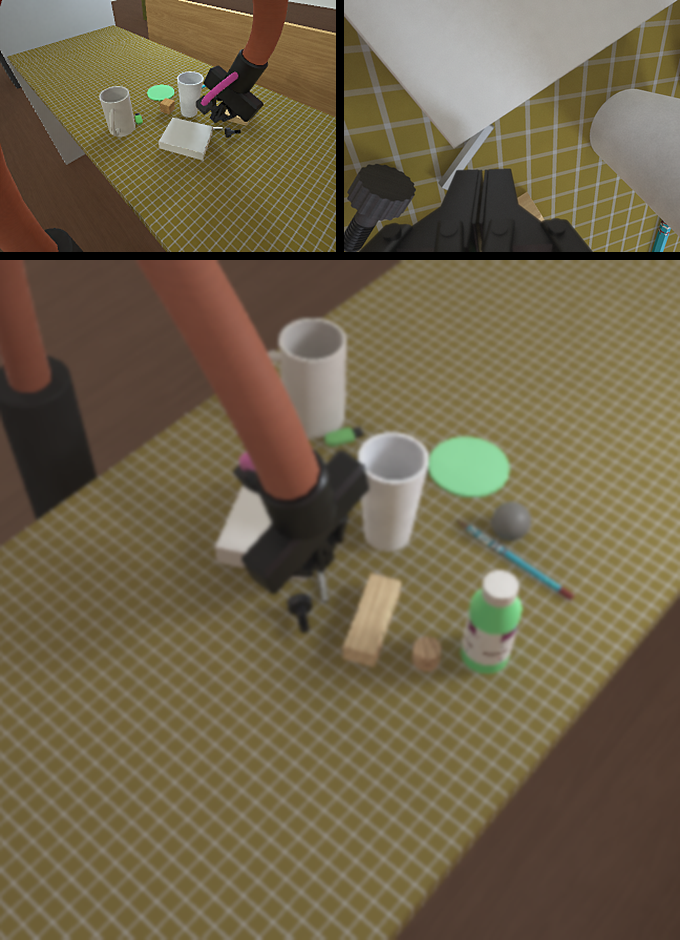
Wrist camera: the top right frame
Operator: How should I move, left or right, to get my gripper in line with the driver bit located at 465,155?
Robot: left
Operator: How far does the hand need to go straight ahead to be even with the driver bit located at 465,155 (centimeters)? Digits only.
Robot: 2.6
